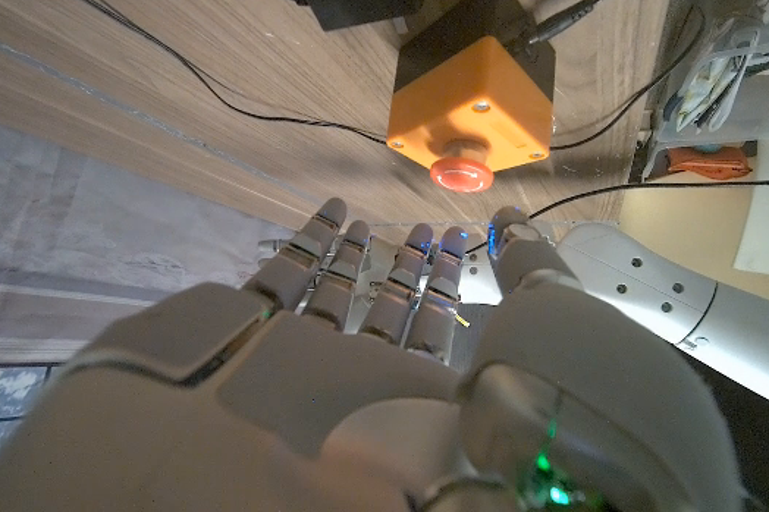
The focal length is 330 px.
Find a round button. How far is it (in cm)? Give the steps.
Location: (463, 175)
Edges: (432, 174), (492, 174)
Size in pixels = 492 − 432 = 60 px
Physical size ≈ 3.6 cm
Distance = focal length × physical size / size in pixels = 330 × 3.6 / 60 = 19.8 cm
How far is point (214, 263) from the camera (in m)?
0.703
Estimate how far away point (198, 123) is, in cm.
36.8
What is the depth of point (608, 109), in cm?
25.3
